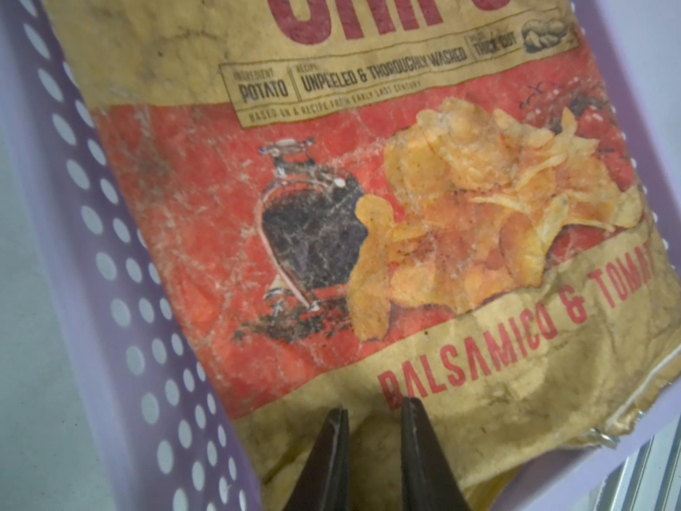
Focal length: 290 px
depth at point [226, 421]: 0.093 m.
more distant: point [321, 472] or point [676, 298]: Point [676, 298].
farther one between point [286, 294] and point [674, 190]: Point [674, 190].
measured distance point [536, 30] to point [321, 472]: 0.178 m.
point [313, 376] depth value: 0.099 m.
point [536, 30] depth value: 0.124 m.
